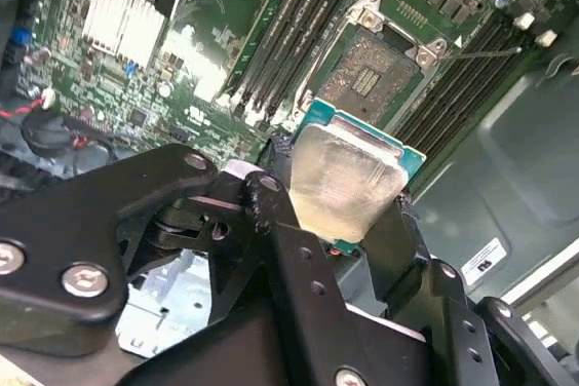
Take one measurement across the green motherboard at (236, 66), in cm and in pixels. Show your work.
Actual size ≈ 34.9 cm
Edges: (27, 66), (523, 66)
Size in the image = 523 - 27 = 496 px
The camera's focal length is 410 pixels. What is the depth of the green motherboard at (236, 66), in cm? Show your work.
Distance = focal length * actual size / size in the image = 410 * 34.9 / 496 = 28.8 cm
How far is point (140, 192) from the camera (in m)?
0.084
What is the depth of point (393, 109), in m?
0.300
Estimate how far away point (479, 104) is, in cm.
29.6
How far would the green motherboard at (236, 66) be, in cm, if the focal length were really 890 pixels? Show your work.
Distance = focal length * actual size / size in the image = 890 * 34.9 / 496 = 62.6 cm
